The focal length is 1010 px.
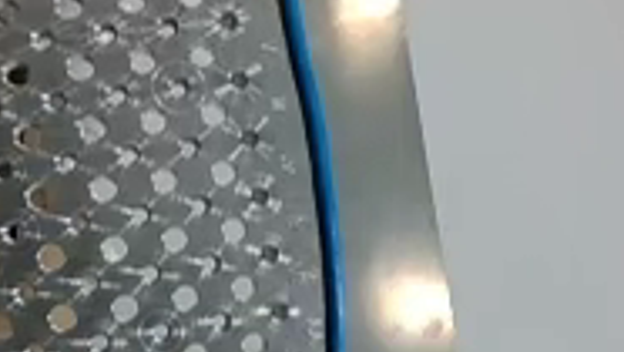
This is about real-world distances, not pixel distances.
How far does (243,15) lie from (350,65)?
4.0 cm

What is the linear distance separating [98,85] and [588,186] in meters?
0.68

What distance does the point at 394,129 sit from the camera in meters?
0.36

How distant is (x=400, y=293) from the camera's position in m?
0.35

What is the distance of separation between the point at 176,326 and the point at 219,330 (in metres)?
0.01

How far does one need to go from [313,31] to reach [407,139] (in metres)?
0.05

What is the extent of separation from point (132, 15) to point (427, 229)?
4.84 inches

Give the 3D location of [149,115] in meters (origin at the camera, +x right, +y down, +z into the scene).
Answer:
(-0.054, -0.020, 0.342)

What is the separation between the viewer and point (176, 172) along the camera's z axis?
0.34 meters

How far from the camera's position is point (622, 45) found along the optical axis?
103.7 cm

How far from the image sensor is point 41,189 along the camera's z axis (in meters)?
0.33

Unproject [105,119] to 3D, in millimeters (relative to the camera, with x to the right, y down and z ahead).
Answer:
(-67, -18, 338)

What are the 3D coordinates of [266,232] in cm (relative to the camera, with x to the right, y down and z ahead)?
(-1.5, 1.9, 34.4)

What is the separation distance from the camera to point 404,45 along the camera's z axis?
36.0 cm

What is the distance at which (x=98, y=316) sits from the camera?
331 millimetres

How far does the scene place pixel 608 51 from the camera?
1027 millimetres

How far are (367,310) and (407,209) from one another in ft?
0.13

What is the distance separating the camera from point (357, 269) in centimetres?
34.9
